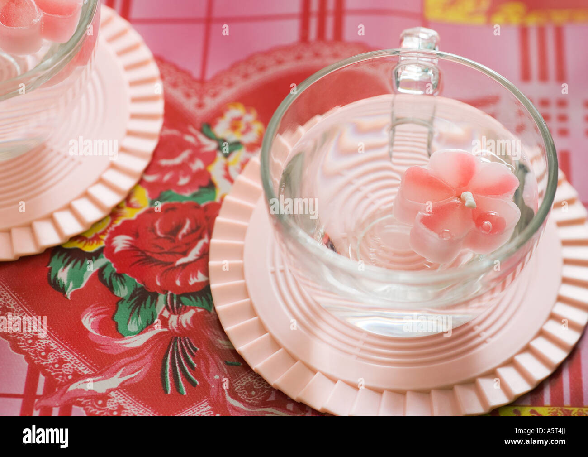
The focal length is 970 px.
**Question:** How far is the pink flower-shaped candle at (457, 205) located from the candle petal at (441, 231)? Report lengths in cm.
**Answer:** 1.0 centimeters

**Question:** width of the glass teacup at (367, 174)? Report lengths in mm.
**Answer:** 98 millimeters

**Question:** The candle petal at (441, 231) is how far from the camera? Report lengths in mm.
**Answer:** 313 millimeters

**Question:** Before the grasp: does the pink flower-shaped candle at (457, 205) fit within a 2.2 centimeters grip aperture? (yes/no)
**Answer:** no

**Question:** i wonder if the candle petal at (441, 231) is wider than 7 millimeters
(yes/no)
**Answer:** yes

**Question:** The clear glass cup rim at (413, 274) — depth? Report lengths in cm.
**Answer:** 28.7 centimeters

